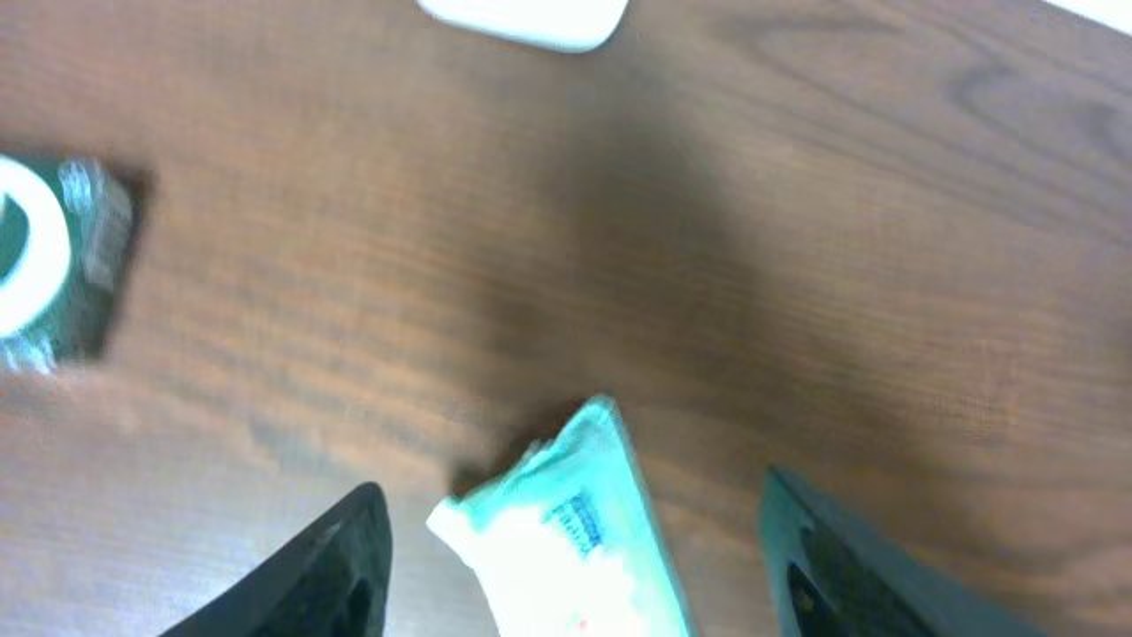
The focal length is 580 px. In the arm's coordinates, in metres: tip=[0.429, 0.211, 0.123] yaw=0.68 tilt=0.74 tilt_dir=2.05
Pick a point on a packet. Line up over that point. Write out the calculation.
Packet: pixel (552, 531)
Where the gripper would land: (508, 507)
Error right in the image ≈ 0.014 m
Error up in the image ≈ -0.008 m
Image right, in the arm's axes = (cos(yaw), sin(yaw)) = (cos(0.68), sin(0.68)) = (0.778, 0.629)
Image up, in the arm's axes = (-sin(yaw), cos(yaw)) = (-0.629, 0.778)
Move = error right × image right + error up × image up = 0.014 × (0.778, 0.629) + (-0.008) × (-0.629, 0.778) = (0.016, 0.003) m
Goal = tip + move = (0.429, 0.211) + (0.016, 0.003) = (0.445, 0.214) m
Distance to move = √(0.016² + 0.003²) = 0.016 m
Lined up already (within 0.02 m)? 0.016 < 0.02, so yes
